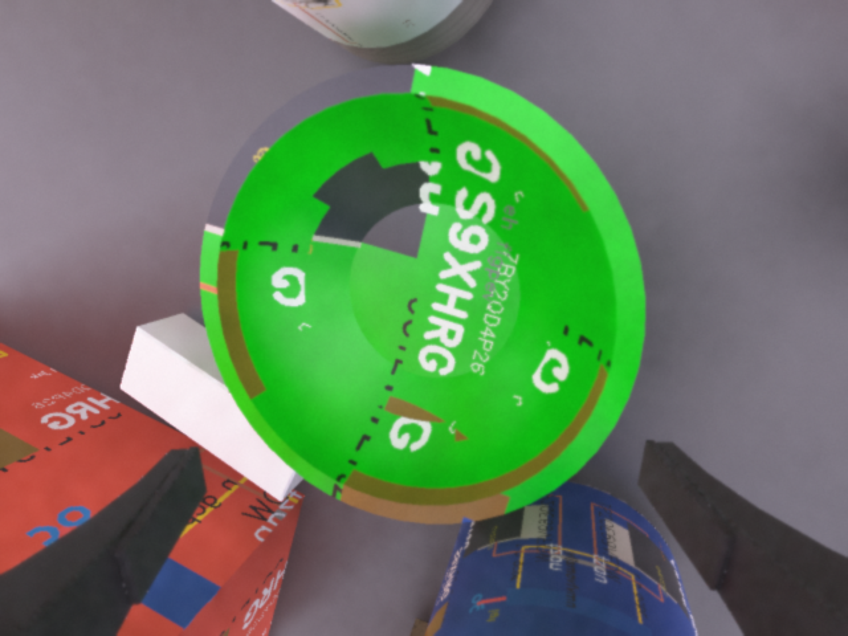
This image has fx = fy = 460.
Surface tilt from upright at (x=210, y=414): 90°
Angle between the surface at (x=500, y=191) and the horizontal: 44°
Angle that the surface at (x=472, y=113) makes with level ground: 77°
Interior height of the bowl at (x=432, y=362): 3 centimetres
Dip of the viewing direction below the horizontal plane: 68°
